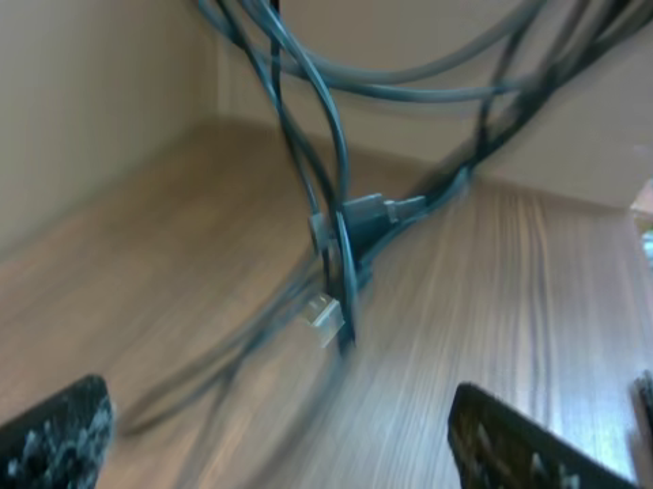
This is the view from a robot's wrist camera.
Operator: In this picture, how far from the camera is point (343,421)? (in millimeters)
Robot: roughly 413 mm
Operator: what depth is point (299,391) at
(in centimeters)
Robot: roughly 43.3 cm
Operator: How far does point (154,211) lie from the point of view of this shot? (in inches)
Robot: roughly 25.2 in
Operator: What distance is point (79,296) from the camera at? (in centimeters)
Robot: roughly 49.3 cm
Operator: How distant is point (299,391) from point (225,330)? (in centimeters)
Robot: roughly 11.1 cm
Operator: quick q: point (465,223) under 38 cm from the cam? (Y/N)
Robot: N
